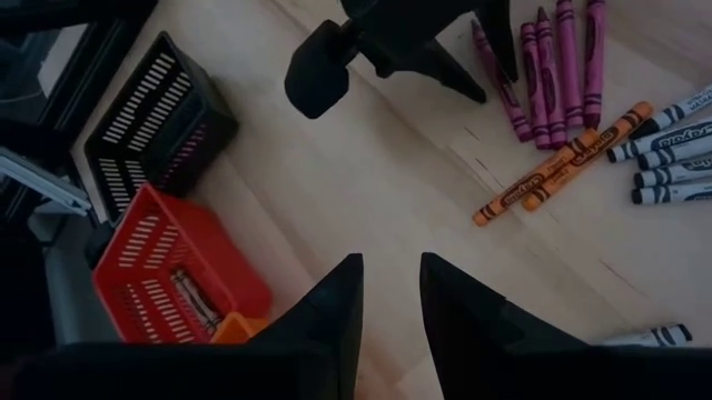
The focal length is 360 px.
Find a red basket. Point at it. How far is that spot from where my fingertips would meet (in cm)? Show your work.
Where the fingertips would meet: pixel (392, 263), depth ≈ 10.9 cm
Red basket: pixel (169, 237), depth ≈ 35.0 cm
Ahead = object depth − fingertip depth = 35.0 − 10.9 = 24.1 cm
Right of the fingertips ≈ -19.3 cm
Down from the fingertips ≈ 1.6 cm
Total distance = √(ahead² + right² + down²) = √(24.1² + (-19.3)² + 1.6²) = 30.9 cm
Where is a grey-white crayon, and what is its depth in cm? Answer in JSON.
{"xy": [673, 137], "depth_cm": 18.6}
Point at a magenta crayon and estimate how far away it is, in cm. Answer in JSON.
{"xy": [515, 112], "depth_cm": 22.4}
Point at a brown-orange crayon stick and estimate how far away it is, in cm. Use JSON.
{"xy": [639, 115], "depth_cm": 19.3}
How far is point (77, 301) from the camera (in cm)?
181.7
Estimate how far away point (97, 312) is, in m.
1.724
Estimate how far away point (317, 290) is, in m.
0.079
